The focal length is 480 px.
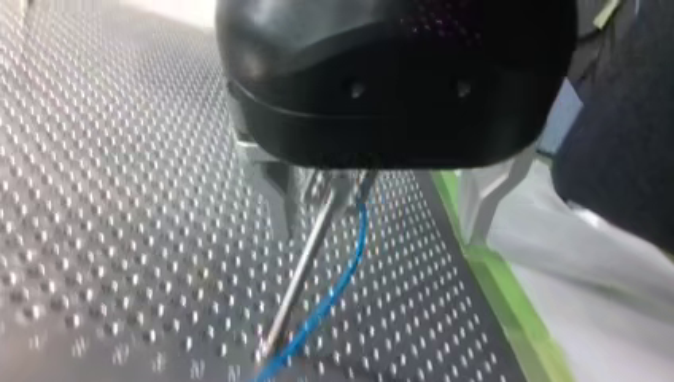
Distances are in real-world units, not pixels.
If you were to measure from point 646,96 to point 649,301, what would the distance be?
0.349 meters

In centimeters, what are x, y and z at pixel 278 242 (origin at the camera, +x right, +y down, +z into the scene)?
(-5.1, 2.9, 38.5)

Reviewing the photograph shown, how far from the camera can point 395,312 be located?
1.204 feet

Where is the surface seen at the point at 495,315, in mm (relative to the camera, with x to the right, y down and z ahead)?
(130, 94, 413)

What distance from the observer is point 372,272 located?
402 mm

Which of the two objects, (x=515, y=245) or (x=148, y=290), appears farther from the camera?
(x=515, y=245)

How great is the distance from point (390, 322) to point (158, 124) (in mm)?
296

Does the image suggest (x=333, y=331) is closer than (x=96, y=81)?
Yes

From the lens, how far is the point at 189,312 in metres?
0.294

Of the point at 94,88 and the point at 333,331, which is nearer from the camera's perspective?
the point at 333,331

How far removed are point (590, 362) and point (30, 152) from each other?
47.8 cm

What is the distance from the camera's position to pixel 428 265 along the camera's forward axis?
44.1 cm

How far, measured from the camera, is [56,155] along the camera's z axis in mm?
374

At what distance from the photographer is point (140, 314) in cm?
28.0

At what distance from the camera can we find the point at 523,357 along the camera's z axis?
38.0 centimetres

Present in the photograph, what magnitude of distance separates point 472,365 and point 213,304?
188mm

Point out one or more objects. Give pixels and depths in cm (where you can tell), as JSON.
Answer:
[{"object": "metal post", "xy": [307, 263], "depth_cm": 26.3}, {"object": "blue cable", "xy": [342, 279]}]

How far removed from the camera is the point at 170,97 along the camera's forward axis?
0.536m
